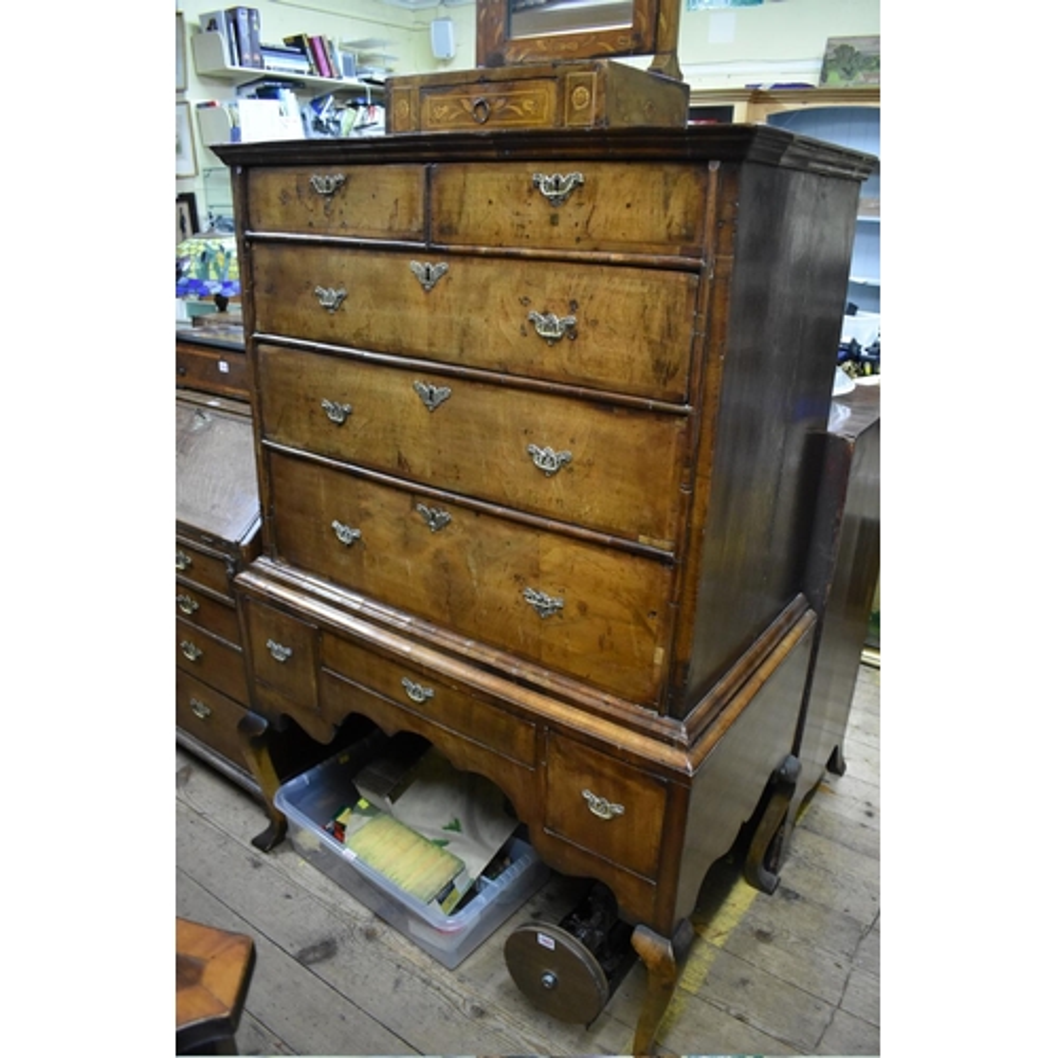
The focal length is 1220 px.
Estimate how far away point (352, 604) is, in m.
2.388
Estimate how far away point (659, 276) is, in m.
1.844
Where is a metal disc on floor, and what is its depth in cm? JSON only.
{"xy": [557, 972], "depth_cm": 224.0}
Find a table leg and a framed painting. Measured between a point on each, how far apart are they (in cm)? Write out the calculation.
Table leg: pixel (263, 777), depth ~ 270.5 cm
Framed painting: pixel (185, 142), depth ~ 464.2 cm
Offset in the image plane ~ 215.2 cm
Depth offset = 464.2 - 270.5 = 193.7 cm
Total distance = sqrt(offset in the image plane**2 + depth offset**2) = sqrt(215.2**2 + 193.7**2) = 289.5 cm
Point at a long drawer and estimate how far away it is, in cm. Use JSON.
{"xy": [489, 312], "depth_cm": 201.9}
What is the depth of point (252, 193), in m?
2.289
